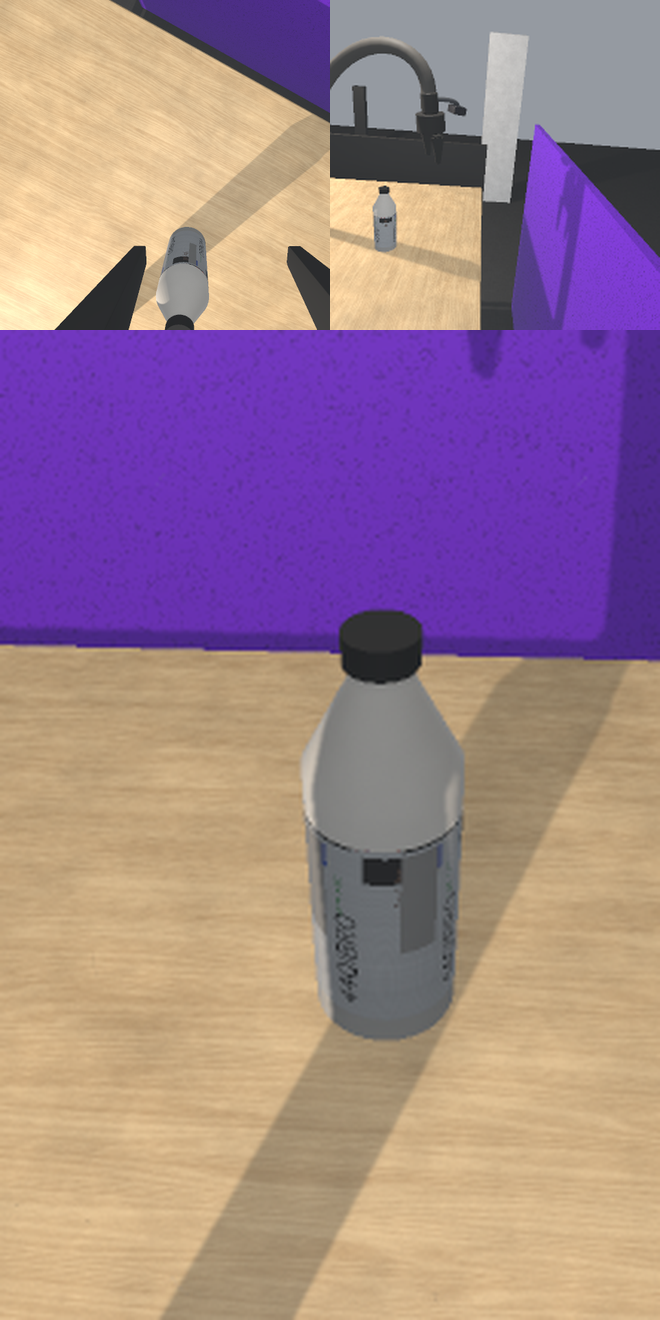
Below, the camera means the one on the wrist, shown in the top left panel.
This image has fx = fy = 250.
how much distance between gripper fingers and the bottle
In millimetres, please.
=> 174
